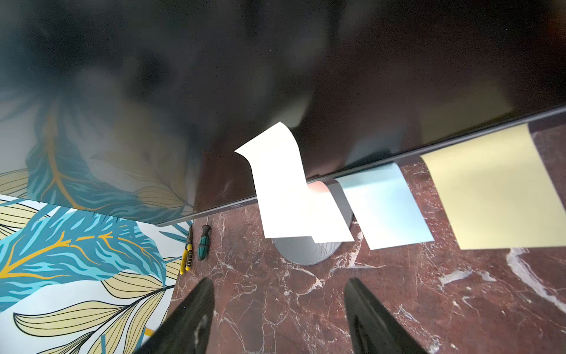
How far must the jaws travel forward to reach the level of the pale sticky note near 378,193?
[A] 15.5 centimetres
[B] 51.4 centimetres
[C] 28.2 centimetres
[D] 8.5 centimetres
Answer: [D] 8.5 centimetres
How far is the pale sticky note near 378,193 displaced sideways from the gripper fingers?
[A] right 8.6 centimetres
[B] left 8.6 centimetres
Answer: [A] right 8.6 centimetres
